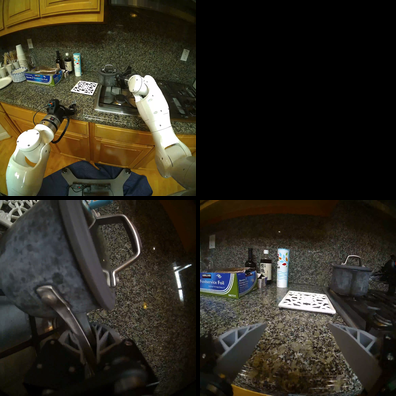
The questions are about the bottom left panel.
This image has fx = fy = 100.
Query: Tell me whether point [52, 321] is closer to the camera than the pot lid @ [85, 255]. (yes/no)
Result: No
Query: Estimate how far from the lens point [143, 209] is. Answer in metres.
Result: 0.357 m
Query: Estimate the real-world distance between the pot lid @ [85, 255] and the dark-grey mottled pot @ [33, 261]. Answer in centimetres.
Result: 3.8 cm
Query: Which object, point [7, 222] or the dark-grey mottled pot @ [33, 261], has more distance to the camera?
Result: Point [7, 222]
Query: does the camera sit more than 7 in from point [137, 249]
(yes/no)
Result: No
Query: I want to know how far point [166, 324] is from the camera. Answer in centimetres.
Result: 34.9 cm
